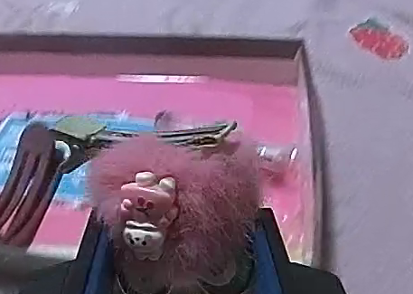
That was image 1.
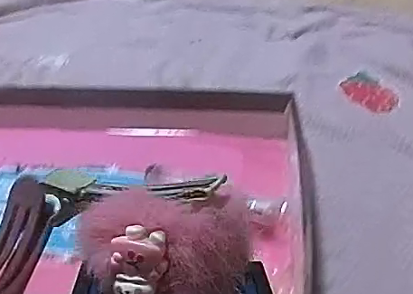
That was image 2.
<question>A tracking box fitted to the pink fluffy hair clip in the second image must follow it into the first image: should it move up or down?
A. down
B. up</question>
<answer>B</answer>
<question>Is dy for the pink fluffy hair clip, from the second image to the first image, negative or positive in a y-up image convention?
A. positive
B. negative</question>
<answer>A</answer>
